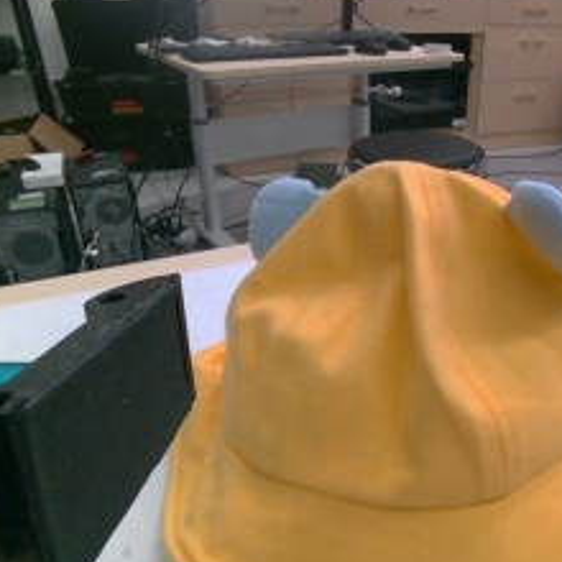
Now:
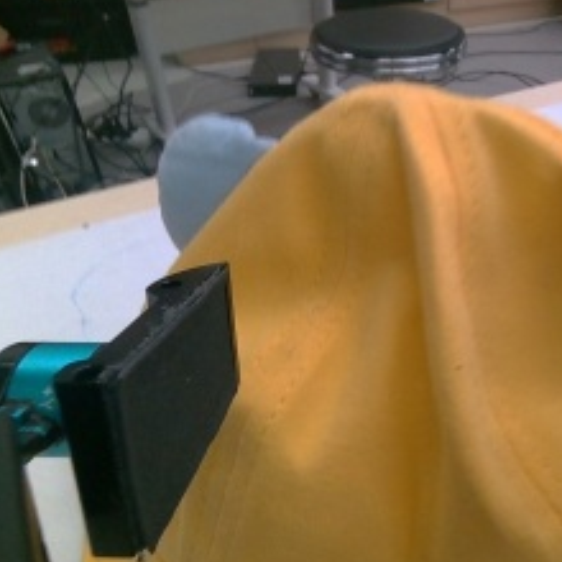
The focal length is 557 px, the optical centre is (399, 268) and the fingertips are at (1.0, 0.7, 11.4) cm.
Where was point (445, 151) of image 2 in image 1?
[425, 194]
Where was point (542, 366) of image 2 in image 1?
[485, 328]
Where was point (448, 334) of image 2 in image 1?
[421, 294]
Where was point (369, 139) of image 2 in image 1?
[382, 188]
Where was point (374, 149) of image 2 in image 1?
[384, 194]
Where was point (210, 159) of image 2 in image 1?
[287, 201]
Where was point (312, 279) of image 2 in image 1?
[343, 274]
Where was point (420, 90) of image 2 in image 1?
[415, 164]
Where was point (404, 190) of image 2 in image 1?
[401, 217]
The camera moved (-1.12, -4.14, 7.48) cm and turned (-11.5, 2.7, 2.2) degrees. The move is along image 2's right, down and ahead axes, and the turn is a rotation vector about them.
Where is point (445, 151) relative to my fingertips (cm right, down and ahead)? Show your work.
Same point in image 1: (425, 194)
Lens distortion: small
Corrected for the turn = (425, 194) rotated by (11.5, -2.7, -2.2) degrees = (394, 75)
Parallax in y = 75 - 151 = -76 px
Pixels from centre = 75 - 268 = -193 px
Depth = (focal length · move down - pixels from centre · move ahead) / parallax = (557 · (-4.14) - (-193) · 7.48) / (-76) = (-2305.98 - (-1443.64)) / (-76) = -862.34 / (-76) = 11.3 cm
Right of the camera = (x - centre x) · depth / focal length = (445 - 399) · 11.3 / 557 = 0.9 cm
Down from the camera = (y - centre y) · depth / focal length = (151 - 268) · 11.3 / 557 = -2.4 cm
From the fingertips = (right, down, depth) - fingertips = (0.9, -2.4, 11.3) - (1.0, 0.7, 11.4) = (-0.1, -3.1, -0.1) cm
Between the fingers? no
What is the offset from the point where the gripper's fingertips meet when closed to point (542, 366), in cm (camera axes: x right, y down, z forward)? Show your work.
Same point in image 1: (485, 328)
Lens distortion: small
Corrected for the turn = (485, 328) rotated by (11.5, -2.7, -2.2) degrees = (458, 213)
Parallax in y = 213 - 366 = -153 px
Pixels from centre = 213 - 268 = -55 px
Depth = (focal length · move down - pixels from centre · move ahead) / parallax = (557 · (-4.14) - (-55) · 7.48) / (-153) = (-2305.98 - (-411.4)) / (-153) = -1894.58 / (-153) = 12.4 cm
Right of the camera = (x - centre x) · depth / focal length = (542 - 399) · 12.4 / 557 = 3.2 cm
Down from the camera = (y - centre y) · depth / focal length = (366 - 268) · 12.4 / 557 = 2.2 cm
From the fingertips = (right, down, depth) - fingertips = (3.2, 2.2, 12.4) - (1.0, 0.7, 11.4) = (2.2, 1.5, 1.0) cm
Between the fingers? maybe
